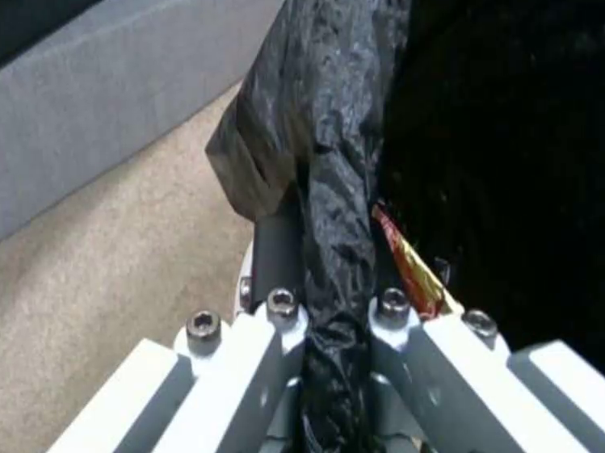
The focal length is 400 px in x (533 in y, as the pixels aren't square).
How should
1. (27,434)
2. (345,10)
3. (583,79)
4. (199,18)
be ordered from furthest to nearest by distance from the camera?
(199,18)
(27,434)
(583,79)
(345,10)

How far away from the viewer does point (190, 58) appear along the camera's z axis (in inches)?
22.67

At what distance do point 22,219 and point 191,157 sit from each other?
23.8cm

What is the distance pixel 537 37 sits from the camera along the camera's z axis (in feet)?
0.62

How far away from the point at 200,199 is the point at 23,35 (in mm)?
262

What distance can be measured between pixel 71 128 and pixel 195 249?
196mm

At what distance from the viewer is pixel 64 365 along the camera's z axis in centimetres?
42.6

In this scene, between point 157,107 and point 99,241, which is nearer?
point 99,241

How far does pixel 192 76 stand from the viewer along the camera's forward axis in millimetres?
597

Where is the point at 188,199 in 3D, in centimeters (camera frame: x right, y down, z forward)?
(-16.7, -3.0, 56.4)

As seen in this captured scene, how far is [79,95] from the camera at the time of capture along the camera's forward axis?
46.5 cm

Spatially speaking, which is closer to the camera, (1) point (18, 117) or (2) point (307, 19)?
(2) point (307, 19)

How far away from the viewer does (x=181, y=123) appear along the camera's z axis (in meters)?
0.63

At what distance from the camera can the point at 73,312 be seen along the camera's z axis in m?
0.46

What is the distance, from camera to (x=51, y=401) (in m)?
0.41

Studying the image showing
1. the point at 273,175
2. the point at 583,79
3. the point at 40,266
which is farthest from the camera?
the point at 40,266

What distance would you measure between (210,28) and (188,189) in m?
0.19

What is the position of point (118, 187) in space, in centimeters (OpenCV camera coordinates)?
(-26.9, -4.3, 55.4)

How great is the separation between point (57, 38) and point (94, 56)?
0.04 meters

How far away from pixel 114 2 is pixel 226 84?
0.23 meters

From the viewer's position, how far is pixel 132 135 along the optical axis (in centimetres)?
56.0

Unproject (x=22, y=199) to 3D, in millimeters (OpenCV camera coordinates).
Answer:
(-358, -25, 474)

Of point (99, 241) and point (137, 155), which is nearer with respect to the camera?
point (99, 241)
